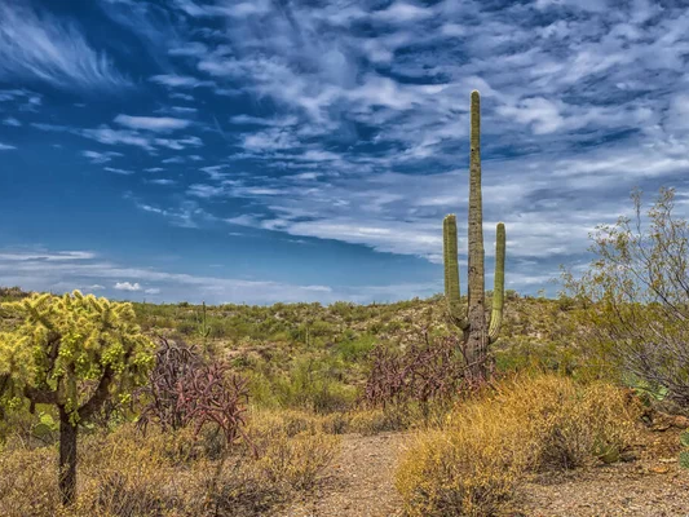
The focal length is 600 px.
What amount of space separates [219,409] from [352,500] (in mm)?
1786

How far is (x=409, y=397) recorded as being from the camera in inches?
413

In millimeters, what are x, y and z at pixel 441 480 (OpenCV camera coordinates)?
(935, 2140, 5807)

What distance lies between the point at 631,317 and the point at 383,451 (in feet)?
15.1

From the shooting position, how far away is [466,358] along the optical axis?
40.5ft

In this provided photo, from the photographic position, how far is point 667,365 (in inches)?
353

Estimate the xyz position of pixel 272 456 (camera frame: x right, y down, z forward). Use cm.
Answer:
(-85, 232, 699)

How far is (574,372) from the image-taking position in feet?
37.0

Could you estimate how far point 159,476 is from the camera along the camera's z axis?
19.4 feet

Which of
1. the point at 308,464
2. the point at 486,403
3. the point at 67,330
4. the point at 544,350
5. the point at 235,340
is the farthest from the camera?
the point at 235,340

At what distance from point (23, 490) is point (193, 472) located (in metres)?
1.62

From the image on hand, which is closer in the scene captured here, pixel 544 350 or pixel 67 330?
pixel 67 330

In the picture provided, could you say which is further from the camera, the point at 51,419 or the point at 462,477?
the point at 51,419

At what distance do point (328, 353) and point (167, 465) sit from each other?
52.7 feet

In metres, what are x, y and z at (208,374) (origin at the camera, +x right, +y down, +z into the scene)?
(-1.41, 1.20, 6.21)

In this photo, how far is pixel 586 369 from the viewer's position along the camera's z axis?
419 inches

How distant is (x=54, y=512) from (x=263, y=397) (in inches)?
286

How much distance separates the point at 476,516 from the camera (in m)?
5.64

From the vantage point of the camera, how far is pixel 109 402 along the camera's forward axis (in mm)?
6974

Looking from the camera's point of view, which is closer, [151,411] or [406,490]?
[406,490]

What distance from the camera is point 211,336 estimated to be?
25571 mm

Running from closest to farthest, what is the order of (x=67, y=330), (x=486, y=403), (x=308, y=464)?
(x=67, y=330), (x=308, y=464), (x=486, y=403)

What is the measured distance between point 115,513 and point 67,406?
109 centimetres
